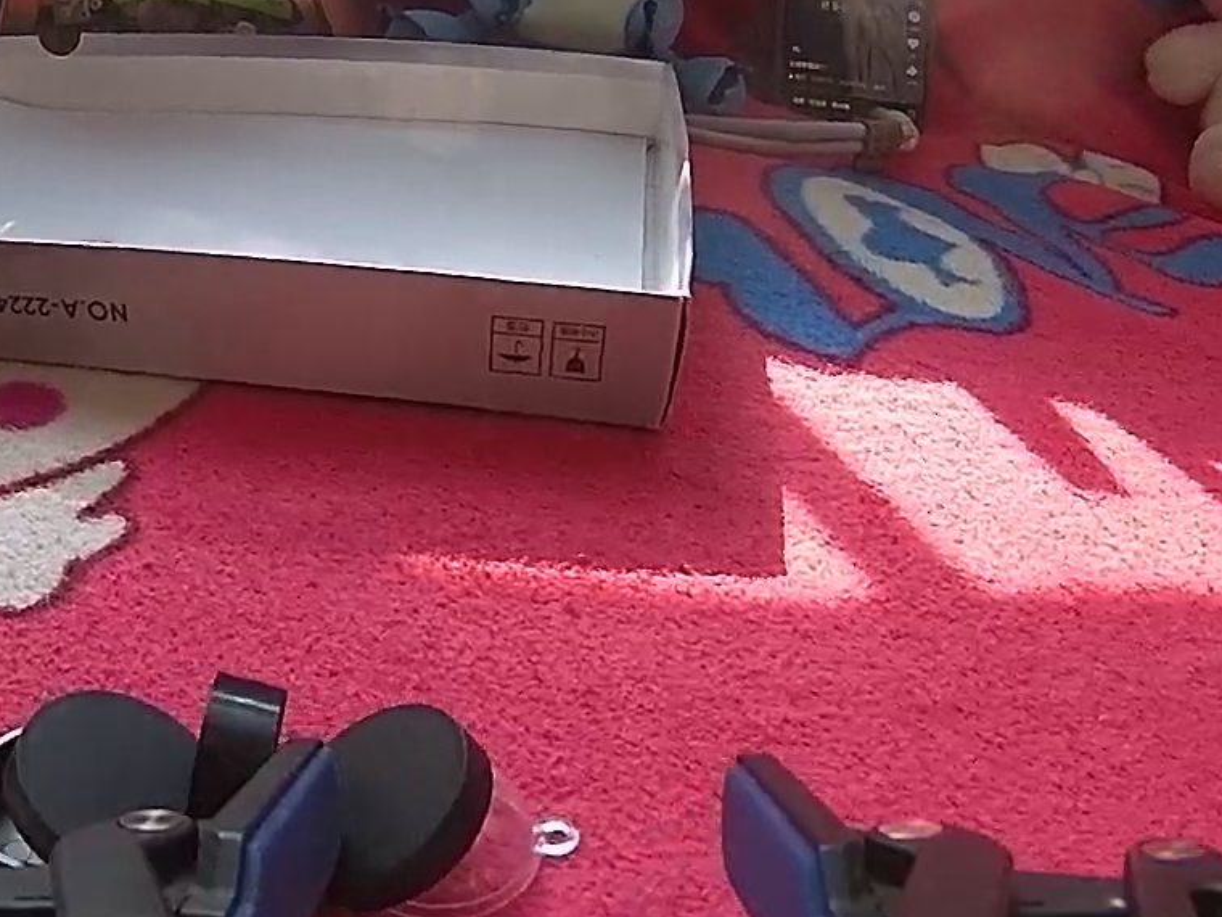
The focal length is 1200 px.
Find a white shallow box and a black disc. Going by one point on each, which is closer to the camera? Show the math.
White shallow box: at (317, 213), depth ≈ 37.9 cm
Black disc: at (415, 779), depth ≈ 15.2 cm
Comparison: 15.2 < 37.9
Closer: black disc
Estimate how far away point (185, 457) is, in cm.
26.2
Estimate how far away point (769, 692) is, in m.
0.213
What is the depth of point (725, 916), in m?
0.171
